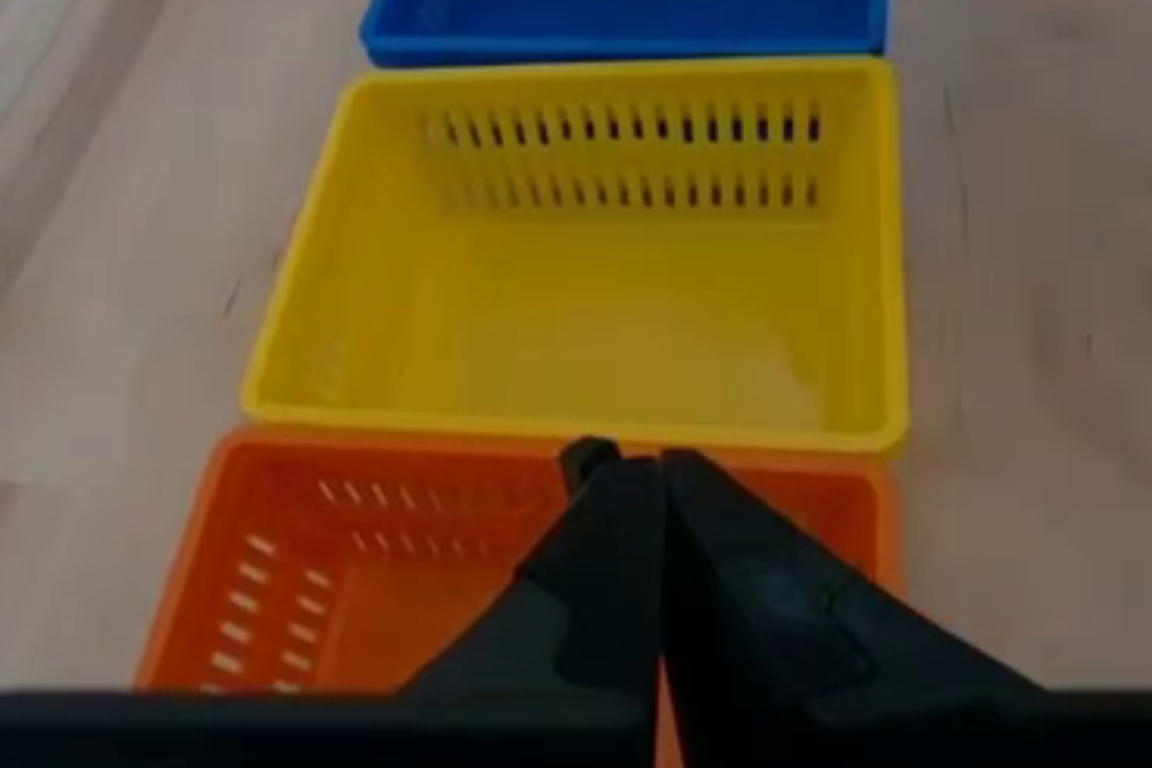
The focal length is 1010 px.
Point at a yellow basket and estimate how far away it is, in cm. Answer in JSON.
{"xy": [591, 260], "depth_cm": 32.8}
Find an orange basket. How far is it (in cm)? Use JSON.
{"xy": [363, 535], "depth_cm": 27.1}
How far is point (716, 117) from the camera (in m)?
0.292
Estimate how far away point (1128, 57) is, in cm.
34.6
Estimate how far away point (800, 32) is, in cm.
36.7
